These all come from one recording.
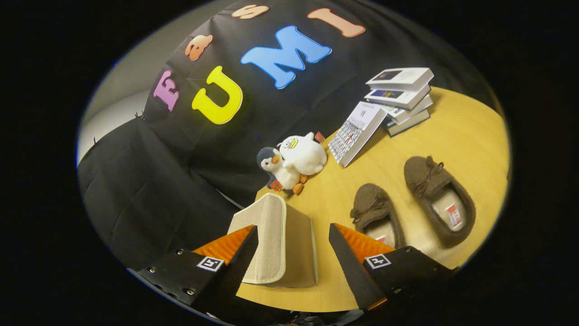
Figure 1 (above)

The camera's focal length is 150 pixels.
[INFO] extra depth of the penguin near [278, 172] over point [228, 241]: 47.2cm
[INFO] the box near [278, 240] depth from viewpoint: 25.9cm
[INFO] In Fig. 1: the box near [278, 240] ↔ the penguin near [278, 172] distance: 34.8cm
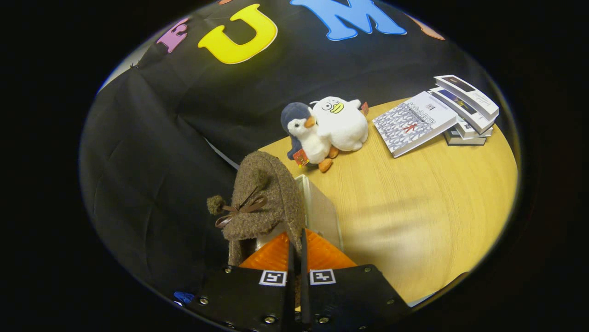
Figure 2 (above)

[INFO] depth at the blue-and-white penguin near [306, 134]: 39.9cm
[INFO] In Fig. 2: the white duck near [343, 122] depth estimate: 37.6cm
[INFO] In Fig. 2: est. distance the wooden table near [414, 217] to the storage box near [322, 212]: 22.1cm
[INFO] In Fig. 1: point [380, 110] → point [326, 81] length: 32.7cm
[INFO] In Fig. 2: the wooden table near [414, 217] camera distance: 25.5cm
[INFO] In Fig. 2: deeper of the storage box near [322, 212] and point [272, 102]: Point [272, 102]
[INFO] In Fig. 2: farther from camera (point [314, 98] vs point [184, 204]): Point [184, 204]
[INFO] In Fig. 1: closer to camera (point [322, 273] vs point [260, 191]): Point [322, 273]
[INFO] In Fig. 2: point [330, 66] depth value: 39.4cm
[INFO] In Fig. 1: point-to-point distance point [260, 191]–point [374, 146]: 75.6cm
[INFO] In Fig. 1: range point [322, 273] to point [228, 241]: 29.4cm
